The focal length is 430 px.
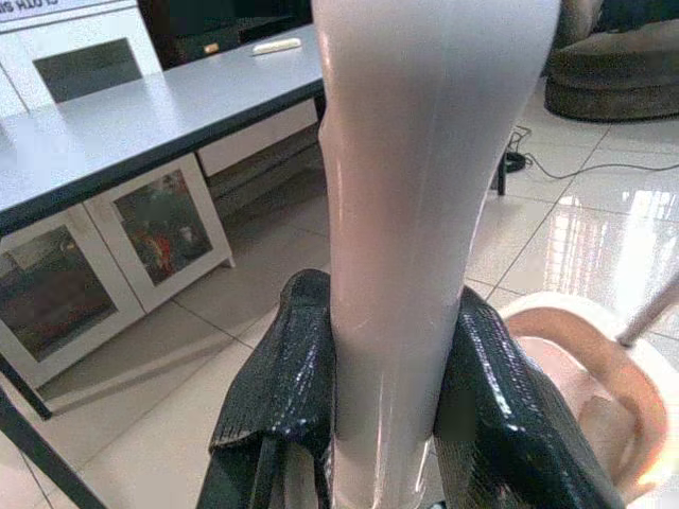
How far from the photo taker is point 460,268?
63 millimetres

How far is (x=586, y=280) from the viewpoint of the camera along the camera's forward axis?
1112 millimetres

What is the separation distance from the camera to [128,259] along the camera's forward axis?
1.196m

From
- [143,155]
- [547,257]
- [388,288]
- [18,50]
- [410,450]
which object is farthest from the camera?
[547,257]

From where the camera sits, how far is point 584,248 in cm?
121.8

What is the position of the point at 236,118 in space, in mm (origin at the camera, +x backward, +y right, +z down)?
(-619, -156, -198)

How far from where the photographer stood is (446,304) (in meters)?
0.065

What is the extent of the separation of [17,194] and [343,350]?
0.552 metres

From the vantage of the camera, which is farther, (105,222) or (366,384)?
(105,222)

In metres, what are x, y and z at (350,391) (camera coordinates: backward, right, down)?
(-0.073, 0.001, 0.023)

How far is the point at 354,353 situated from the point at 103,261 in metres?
1.253

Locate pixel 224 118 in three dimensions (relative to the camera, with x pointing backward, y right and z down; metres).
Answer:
(-0.604, -0.169, -0.194)

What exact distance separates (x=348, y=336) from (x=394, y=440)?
0.027m

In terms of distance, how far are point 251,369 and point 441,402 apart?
35 mm

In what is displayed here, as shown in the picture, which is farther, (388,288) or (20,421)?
(20,421)

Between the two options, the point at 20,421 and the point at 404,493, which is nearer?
the point at 404,493

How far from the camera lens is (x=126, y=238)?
118.4cm

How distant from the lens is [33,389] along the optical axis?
1.093 m

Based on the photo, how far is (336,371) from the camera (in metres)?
0.071

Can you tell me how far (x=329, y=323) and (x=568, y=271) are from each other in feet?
4.042

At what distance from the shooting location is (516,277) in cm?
117.0

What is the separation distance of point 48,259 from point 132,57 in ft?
1.790

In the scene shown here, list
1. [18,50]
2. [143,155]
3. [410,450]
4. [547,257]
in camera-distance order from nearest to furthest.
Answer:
1. [410,450]
2. [143,155]
3. [18,50]
4. [547,257]
